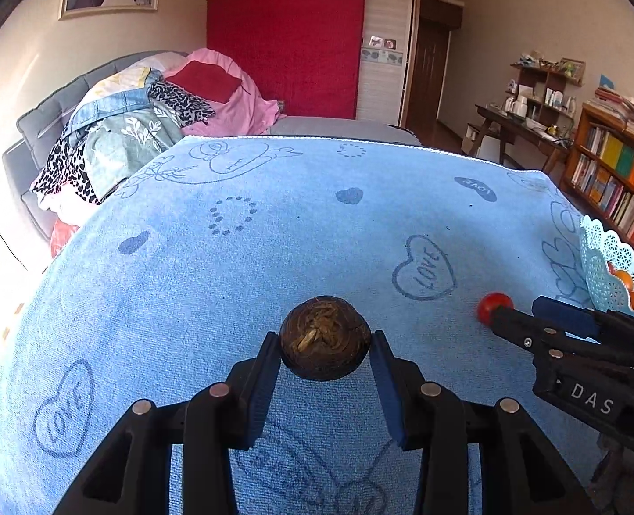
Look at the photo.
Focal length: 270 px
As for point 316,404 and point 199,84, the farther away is point 199,84.
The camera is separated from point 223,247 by 222 mm.
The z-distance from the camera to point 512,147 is 2053 mm.
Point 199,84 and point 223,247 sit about 1590 mm from each other.
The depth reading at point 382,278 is 206 mm.
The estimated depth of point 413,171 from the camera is 368 mm.
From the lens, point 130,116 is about 692 mm away.
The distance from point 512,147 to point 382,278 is 2908 mm.
